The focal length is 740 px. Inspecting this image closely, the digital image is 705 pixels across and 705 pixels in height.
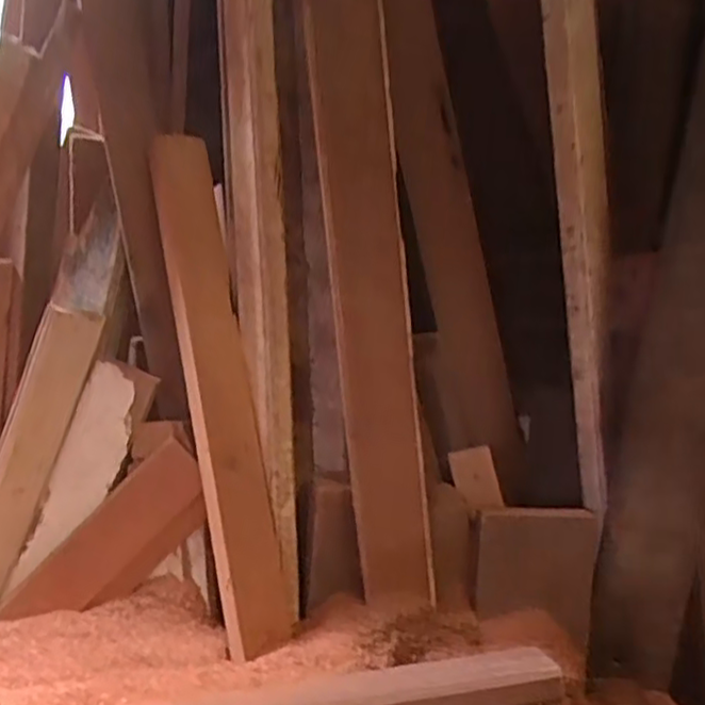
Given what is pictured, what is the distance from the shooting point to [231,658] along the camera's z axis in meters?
1.154

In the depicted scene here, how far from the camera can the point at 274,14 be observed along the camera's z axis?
3.502 ft

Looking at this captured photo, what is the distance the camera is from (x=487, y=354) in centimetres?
153.5

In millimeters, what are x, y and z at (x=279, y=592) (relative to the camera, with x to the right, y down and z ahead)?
(-116, 383, 1181)

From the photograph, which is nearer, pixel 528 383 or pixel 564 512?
pixel 564 512

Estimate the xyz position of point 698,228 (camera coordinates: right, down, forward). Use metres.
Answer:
(0.475, -0.171, 1.018)

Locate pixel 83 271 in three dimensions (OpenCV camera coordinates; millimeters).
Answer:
(-457, -138, 1257)

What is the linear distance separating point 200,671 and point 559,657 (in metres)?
0.590

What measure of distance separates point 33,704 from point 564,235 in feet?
3.524

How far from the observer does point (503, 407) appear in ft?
5.262

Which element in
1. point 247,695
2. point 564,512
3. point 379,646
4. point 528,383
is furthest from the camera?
point 528,383

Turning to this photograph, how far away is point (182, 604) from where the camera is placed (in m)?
1.191

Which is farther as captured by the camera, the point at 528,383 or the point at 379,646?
the point at 528,383

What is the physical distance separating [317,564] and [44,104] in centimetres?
87.7

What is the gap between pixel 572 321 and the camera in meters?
1.296

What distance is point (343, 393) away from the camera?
47.62 inches

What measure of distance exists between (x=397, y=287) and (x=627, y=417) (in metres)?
0.437

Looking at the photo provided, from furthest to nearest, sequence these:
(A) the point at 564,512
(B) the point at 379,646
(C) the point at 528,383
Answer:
(C) the point at 528,383 → (A) the point at 564,512 → (B) the point at 379,646

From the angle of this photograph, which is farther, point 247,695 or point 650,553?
point 650,553

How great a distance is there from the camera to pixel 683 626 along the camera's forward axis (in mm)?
1313

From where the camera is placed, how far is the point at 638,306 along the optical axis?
58.24 inches

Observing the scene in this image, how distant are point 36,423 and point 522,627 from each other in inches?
34.38

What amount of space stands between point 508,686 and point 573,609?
29.7 centimetres
